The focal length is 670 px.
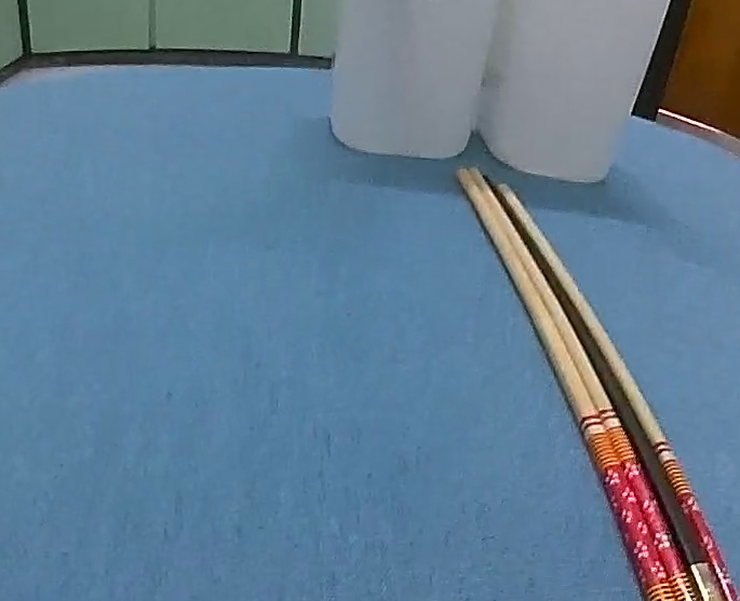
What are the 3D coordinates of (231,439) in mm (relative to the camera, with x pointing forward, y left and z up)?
(155, 33, -33)

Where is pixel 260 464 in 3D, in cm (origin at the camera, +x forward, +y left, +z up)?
(15.0, 2.5, -3.8)

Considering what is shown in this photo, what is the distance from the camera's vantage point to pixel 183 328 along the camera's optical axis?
0.187 meters

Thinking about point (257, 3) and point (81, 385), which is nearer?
point (81, 385)

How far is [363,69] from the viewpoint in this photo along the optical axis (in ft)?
0.921

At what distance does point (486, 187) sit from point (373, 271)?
0.281ft

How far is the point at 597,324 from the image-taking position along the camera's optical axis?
0.213m

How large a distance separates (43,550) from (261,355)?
8.0 cm

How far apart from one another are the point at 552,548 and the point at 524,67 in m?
0.221

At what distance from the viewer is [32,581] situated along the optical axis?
0.378 ft

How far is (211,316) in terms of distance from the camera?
0.192 metres

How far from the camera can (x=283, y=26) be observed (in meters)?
1.981

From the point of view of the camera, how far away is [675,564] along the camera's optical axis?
138mm

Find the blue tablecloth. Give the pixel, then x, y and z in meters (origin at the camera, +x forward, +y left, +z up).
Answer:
(132, 423), at (0.154, 0.059, -0.029)

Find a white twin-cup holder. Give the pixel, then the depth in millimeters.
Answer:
(499, 45), 286 millimeters

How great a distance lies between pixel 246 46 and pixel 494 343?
2.052m

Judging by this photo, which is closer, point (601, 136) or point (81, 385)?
point (81, 385)

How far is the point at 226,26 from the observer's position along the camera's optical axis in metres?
1.980
